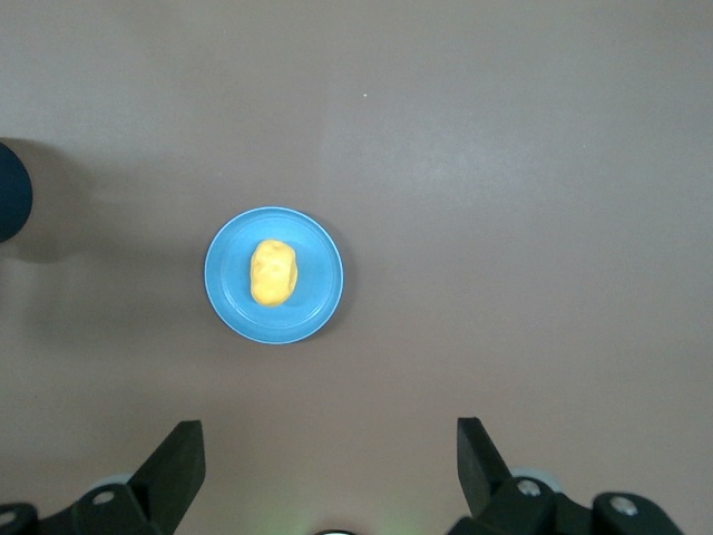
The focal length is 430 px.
Which has the lower depth value, the spot at pixel x=502, y=142 or the spot at pixel x=550, y=499? Looks like the spot at pixel x=550, y=499.
Please report the distance between the lens and the spot at pixel x=320, y=419. Maybe 67.9 centimetres.
What's the range from the camera to the spot at pixel x=652, y=144? Maybe 60.1 centimetres.
Please tell me the depth of the spot at pixel x=107, y=337 as seen from the camera. Its depth is about 66.4 centimetres.
